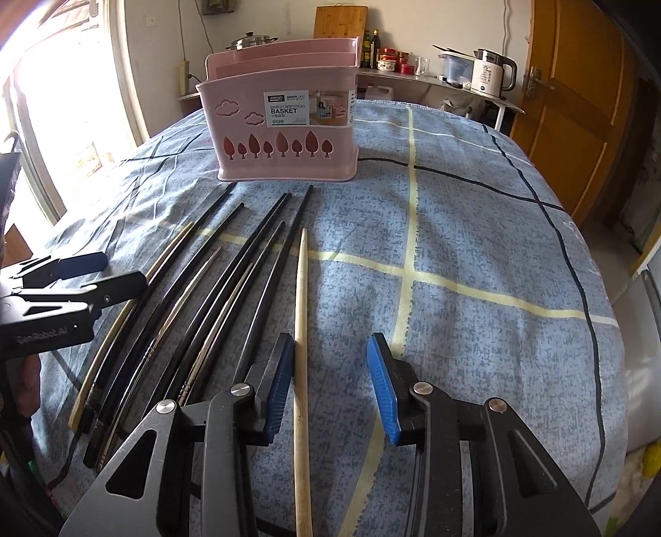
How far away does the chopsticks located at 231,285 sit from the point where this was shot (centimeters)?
15.0
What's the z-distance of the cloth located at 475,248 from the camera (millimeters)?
163
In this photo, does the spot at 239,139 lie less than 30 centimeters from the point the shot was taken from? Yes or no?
Yes
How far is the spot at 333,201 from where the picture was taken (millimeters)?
201
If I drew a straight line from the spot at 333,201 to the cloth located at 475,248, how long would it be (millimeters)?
118
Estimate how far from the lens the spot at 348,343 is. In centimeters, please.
12.6
